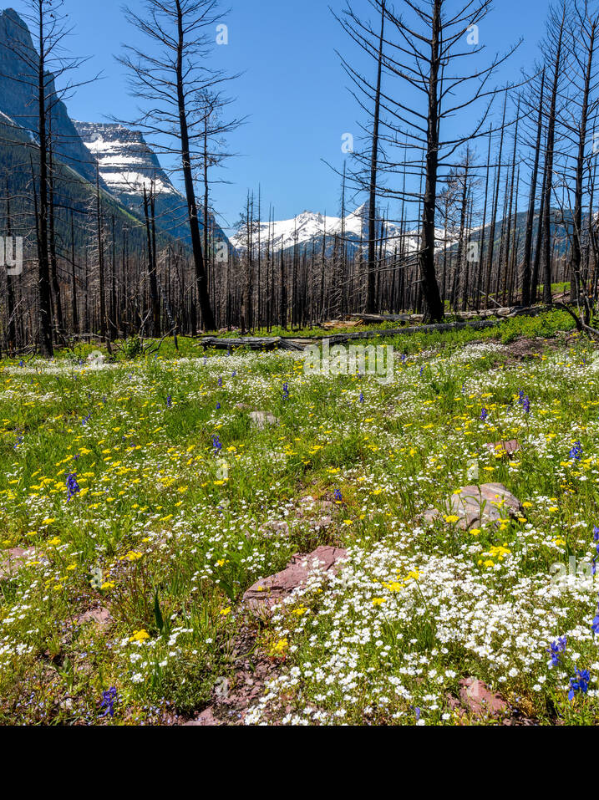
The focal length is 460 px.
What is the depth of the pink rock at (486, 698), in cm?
243.9
